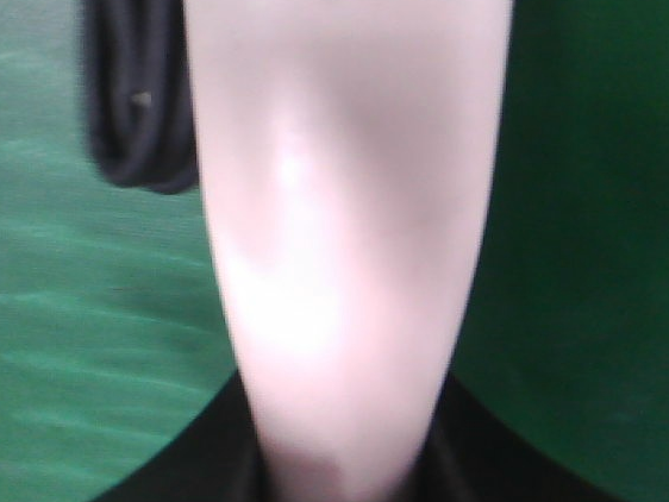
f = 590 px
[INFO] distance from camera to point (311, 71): 7.0 cm
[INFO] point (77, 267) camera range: 15.4 cm
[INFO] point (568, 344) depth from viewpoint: 16.1 cm
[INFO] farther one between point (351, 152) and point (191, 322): point (191, 322)
